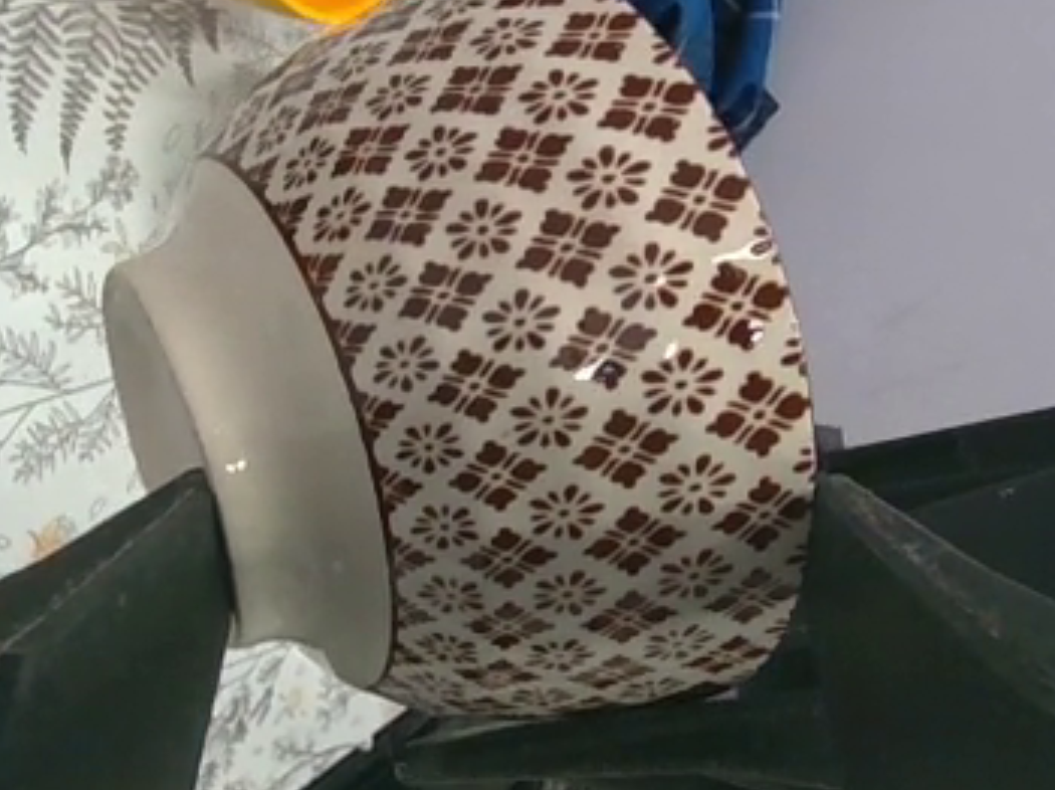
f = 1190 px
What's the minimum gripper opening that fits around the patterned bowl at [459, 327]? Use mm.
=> Edge to edge, the patterned bowl at [459, 327] spans 68 millimeters.
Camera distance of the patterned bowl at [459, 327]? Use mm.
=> From the viewpoint of this photo, the patterned bowl at [459, 327] is 123 millimeters away.
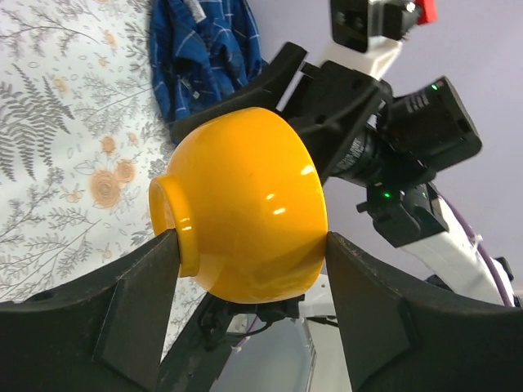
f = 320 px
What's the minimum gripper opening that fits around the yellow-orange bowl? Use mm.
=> Edge to edge, the yellow-orange bowl spans 68 millimeters.
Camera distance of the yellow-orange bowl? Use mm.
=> From the viewpoint of this photo, the yellow-orange bowl is 134 millimeters away.
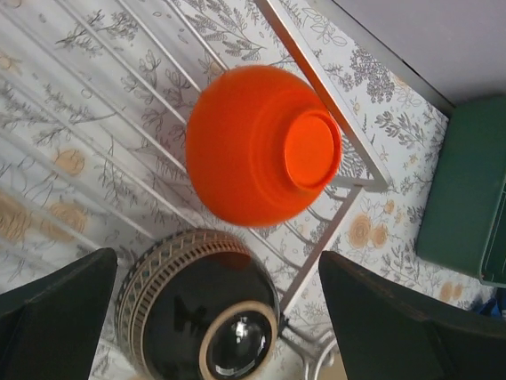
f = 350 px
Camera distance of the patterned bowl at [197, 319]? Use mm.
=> From the viewpoint of this photo, the patterned bowl at [197, 319] is 187 millimeters away.
